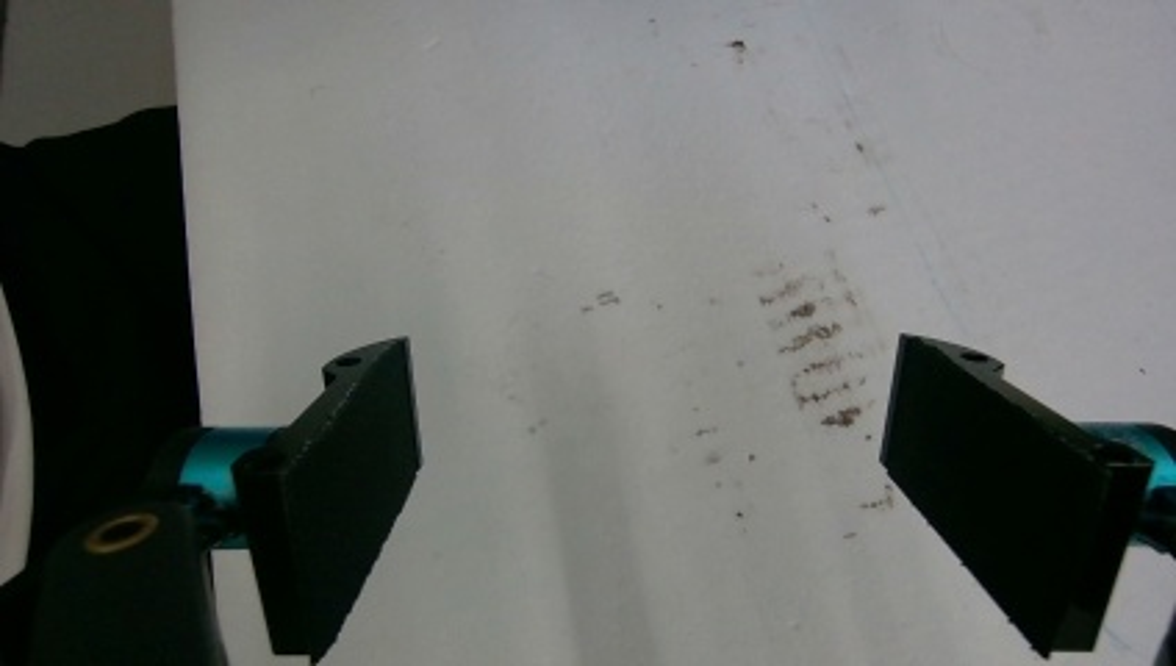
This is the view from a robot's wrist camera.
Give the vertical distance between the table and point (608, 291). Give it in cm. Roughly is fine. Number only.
0
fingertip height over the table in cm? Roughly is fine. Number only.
12
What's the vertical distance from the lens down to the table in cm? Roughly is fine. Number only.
23
